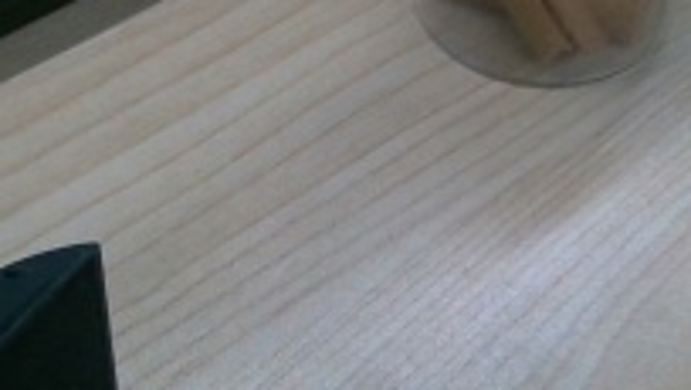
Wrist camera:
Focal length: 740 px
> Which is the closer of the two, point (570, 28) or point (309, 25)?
Point (570, 28).
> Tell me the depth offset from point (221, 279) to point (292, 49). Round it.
~3 cm.
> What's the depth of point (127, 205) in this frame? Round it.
~16 cm.
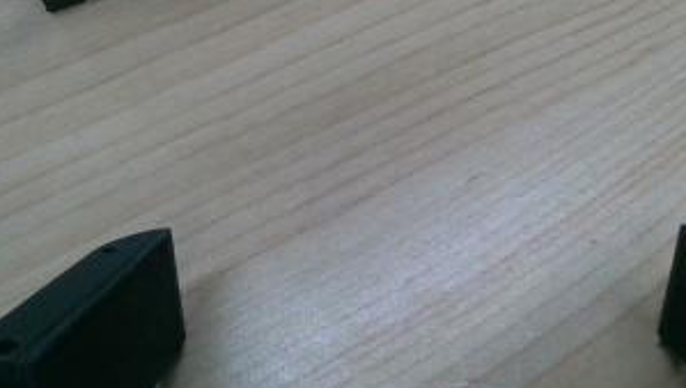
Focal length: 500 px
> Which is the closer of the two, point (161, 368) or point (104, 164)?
Point (161, 368).
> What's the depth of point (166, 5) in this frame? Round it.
~17 cm.
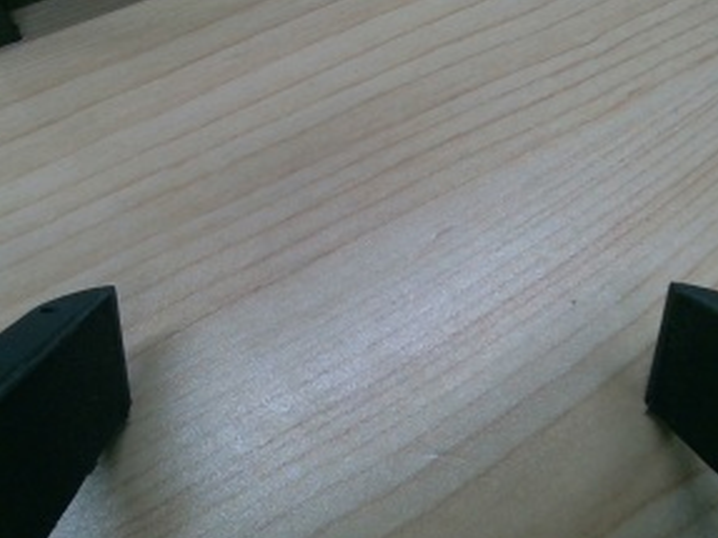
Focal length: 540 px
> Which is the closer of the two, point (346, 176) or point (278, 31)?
Point (346, 176).
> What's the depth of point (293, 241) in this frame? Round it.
~13 cm.
